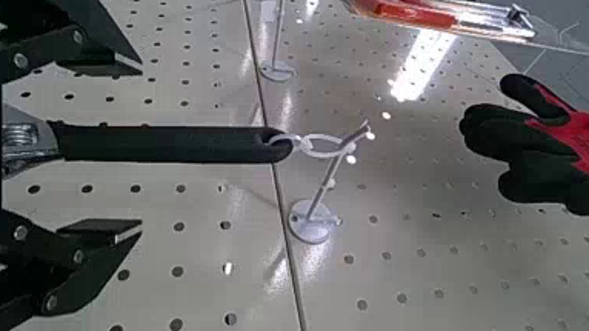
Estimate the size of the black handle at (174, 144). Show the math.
Physical span ~ 9.6 cm
Edges: (57, 141), (290, 147)
Span in the image = sqrt((290 - 57)**2 + (147 - 141)**2) = 233 px
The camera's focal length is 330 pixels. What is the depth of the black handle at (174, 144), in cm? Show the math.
Depth = focal length * physical span / span in the image = 330 * 9.6 / 233 = 13.6 cm
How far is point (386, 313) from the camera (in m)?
0.206
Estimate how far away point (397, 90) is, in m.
0.380
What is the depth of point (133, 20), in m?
0.348
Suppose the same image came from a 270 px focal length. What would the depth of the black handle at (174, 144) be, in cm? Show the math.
Depth = focal length * physical span / span in the image = 270 * 9.6 / 233 = 11.1 cm
